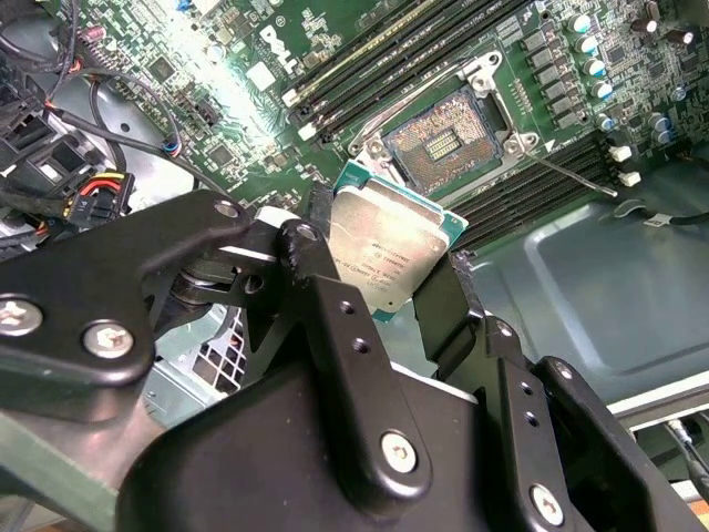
camera depth of the point at 126,397: 2.4 inches
the point at 579,187 distance from viewpoint: 11.3 inches
camera distance the point at 219,370 minus the point at 322,94: 2.3 inches
the point at 412,333 observed depth: 12.2 inches
the point at 630,348 depth from viewpoint: 8.3 inches
depth of the point at 696,288: 8.5 inches
the point at 579,187 to the point at 322,94 dist: 7.0 inches
Distance (the point at 219,370, the point at 126,397): 10.4 inches
